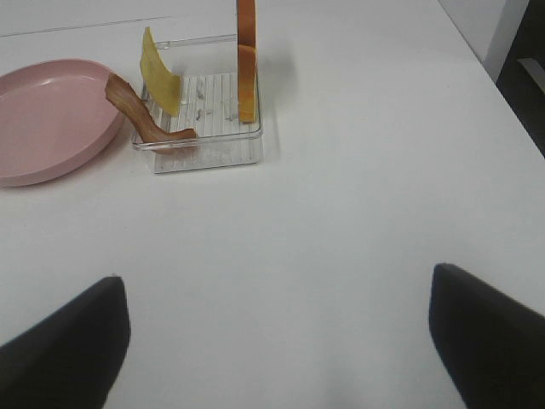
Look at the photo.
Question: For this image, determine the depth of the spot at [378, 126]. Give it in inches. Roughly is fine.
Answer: 19 inches.

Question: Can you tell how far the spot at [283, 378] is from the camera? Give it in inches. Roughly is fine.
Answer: 13 inches.

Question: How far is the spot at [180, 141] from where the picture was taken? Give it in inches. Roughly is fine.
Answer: 17 inches.

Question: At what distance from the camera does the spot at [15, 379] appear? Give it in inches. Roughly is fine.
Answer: 3 inches.

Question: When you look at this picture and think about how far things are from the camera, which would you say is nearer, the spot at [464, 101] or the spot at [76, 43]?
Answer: The spot at [464, 101].

